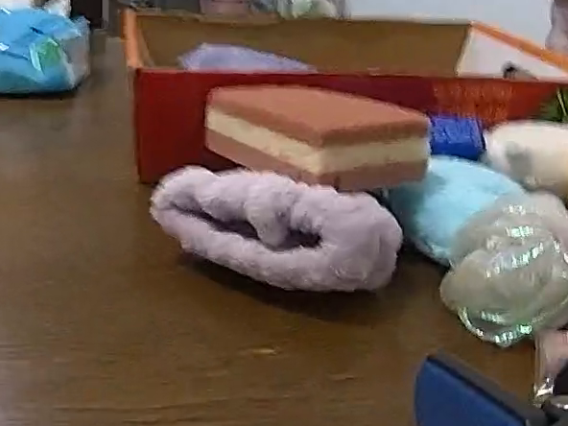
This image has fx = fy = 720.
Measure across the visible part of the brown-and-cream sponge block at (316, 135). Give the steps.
True span ≈ 11.6 cm
Edge pixels: (206, 110), (427, 161)
Span in pixels = sqrt((427 - 206)^2 + (161 - 110)^2) = 227 px
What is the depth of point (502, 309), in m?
0.263
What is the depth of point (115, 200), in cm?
40.9
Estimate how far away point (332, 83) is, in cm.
41.2
